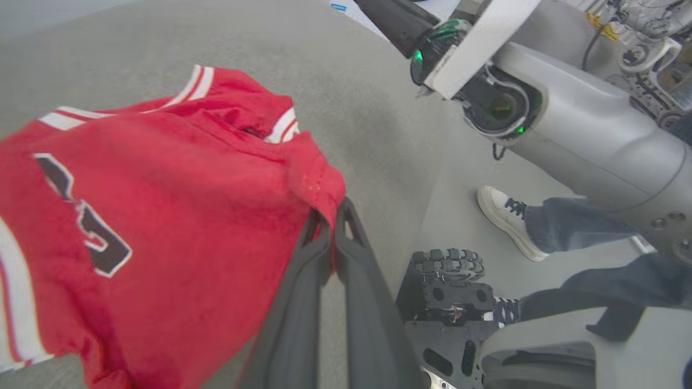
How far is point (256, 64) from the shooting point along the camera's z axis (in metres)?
0.332

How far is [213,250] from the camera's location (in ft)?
0.596

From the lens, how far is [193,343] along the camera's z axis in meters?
0.168

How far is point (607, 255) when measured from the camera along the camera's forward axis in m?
1.223

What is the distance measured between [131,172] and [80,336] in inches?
4.14

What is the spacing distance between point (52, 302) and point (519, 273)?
1186mm

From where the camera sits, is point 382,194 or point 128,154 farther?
point 382,194

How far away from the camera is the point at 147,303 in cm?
17.0

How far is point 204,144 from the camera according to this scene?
0.667 ft

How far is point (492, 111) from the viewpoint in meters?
0.220

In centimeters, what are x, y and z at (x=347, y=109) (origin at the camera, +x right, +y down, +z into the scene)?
(0.4, -10.4, 35.5)

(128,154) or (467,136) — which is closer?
(128,154)

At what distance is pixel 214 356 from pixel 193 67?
28.9cm

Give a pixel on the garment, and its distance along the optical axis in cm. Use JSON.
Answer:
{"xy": [161, 216], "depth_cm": 17.8}

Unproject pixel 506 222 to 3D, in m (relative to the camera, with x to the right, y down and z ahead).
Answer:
(0.611, 0.132, 0.994)

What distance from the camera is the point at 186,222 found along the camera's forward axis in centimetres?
18.0

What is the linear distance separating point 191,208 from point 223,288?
0.059 metres

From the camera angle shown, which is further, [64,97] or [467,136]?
[467,136]
